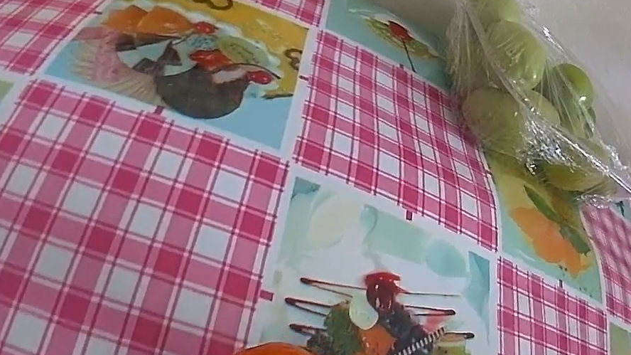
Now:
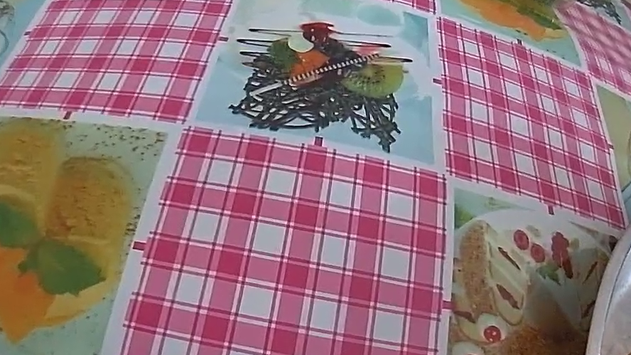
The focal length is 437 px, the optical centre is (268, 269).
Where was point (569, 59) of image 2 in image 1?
[594, 295]
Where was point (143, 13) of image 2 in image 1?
[144, 211]
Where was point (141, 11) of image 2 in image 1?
[142, 205]
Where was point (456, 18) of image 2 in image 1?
[513, 256]
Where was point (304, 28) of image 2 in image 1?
[368, 283]
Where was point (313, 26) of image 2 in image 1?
[377, 280]
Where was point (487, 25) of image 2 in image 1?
[537, 263]
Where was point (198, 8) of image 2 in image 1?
[229, 221]
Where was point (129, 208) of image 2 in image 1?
out of view
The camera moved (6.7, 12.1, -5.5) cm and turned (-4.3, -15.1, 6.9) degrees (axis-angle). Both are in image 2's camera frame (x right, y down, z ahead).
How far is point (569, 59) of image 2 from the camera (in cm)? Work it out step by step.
Same point in image 1: (594, 295)
Lens distortion: too large to triangulate
Depth: about 23.0 cm
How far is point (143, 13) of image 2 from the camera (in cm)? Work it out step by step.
Same point in image 1: (144, 211)
Lens distortion: too large to triangulate
Depth: about 22.0 cm
